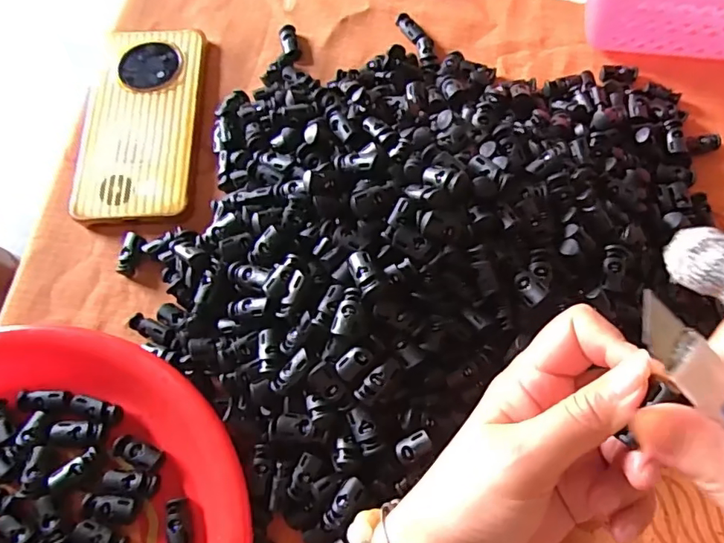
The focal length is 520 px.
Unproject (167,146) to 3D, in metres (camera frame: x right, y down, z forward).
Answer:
(-0.133, -0.087, 0.396)

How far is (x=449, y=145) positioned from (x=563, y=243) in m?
0.091

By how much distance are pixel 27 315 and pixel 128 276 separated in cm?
6.4

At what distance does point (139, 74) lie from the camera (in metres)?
0.422

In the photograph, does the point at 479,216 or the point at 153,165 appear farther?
the point at 153,165

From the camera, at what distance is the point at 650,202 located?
31.9 cm

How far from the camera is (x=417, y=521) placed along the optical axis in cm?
19.5

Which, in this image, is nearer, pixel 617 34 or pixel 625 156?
pixel 625 156

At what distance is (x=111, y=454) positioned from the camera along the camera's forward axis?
31.0 centimetres

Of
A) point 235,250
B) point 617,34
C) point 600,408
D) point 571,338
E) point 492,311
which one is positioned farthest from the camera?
point 617,34

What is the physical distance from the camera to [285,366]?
0.283 meters

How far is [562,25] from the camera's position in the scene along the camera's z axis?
41.1 centimetres

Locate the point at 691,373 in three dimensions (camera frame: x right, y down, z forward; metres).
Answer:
(0.110, 0.034, 0.157)

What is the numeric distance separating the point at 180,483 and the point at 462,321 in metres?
0.183

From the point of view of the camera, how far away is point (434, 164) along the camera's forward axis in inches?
11.72

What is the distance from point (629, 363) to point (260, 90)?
0.331 m

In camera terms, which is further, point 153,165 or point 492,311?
point 153,165

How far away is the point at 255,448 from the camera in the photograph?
293 mm

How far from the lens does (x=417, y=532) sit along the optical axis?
193mm

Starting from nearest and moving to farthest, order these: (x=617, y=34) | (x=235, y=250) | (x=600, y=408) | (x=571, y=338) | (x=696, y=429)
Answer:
(x=696, y=429), (x=600, y=408), (x=571, y=338), (x=235, y=250), (x=617, y=34)

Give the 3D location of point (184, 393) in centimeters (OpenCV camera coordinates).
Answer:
(-9.5, 6.8, 30.1)

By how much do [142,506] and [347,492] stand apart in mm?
115

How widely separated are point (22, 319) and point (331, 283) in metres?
0.209
